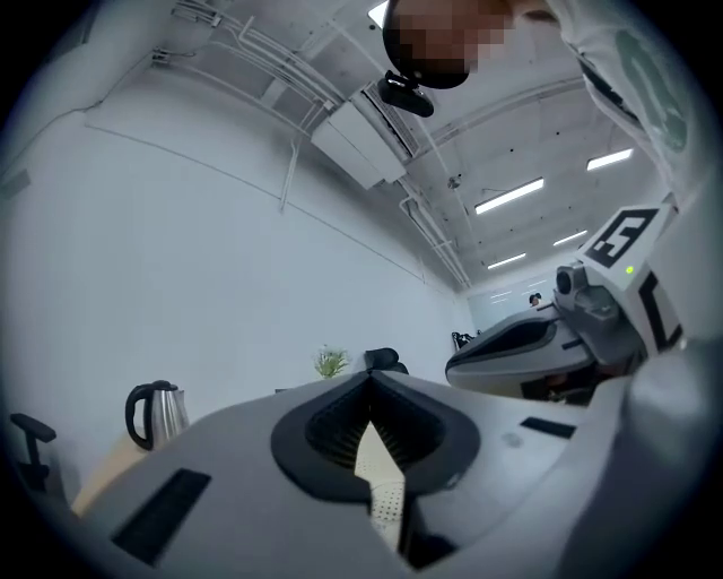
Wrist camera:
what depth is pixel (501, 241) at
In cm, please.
Approx. 412.4 centimeters.

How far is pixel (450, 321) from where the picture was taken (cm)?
Approx. 357.4 centimeters.

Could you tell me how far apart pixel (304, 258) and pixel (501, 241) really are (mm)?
Approx. 5484 millimeters.

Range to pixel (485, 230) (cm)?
Approx. 373.6 centimeters.

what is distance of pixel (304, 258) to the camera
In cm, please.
Approx. 115.7 centimeters.

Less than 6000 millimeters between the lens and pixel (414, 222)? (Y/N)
Y.

